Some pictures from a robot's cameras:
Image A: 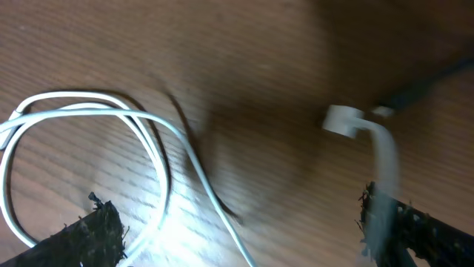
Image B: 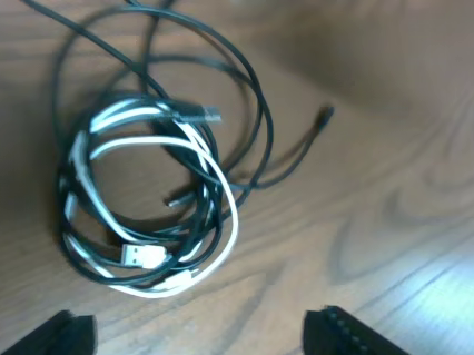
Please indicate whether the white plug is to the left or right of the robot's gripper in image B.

left

